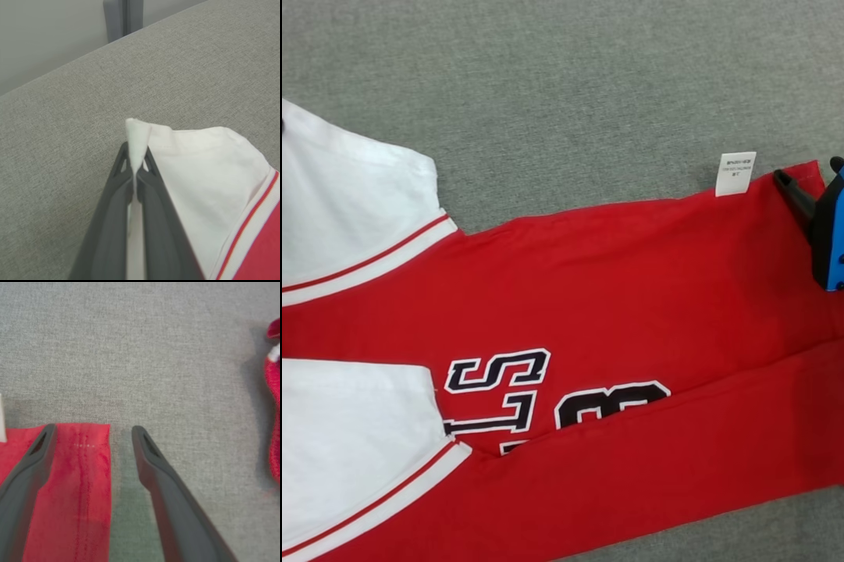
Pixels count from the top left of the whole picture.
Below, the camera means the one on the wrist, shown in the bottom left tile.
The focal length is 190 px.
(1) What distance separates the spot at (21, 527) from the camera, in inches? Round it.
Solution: The depth is 2 in.
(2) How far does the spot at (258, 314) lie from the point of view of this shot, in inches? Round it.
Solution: 7 in.
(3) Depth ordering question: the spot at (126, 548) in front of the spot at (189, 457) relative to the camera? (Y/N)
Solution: Y
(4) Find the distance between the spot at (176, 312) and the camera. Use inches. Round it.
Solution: Depth: 6 in.
